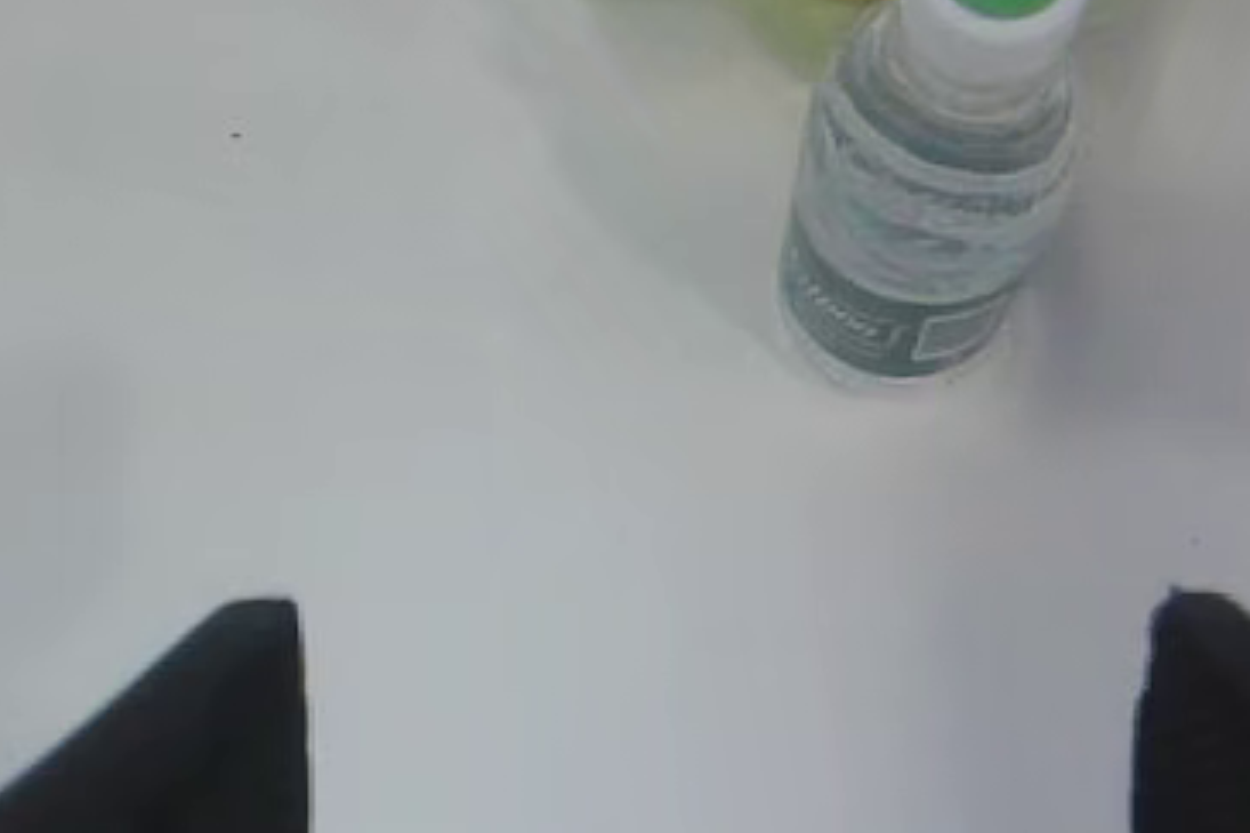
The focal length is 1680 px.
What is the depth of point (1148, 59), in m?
0.495
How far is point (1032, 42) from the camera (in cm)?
29.6
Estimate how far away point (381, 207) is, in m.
0.477
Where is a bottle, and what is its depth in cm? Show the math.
Position in the image: (943, 114)
Opposite edges: (808, 114), (1074, 163)
Span in the image = √((1074 − 808)² + (163 − 114)²) = 270 px
Real span ≈ 5.7 cm
Distance from the camera = focal length × real span ÷ span in the image = 1680 × 5.7 ÷ 270 = 35.5 cm
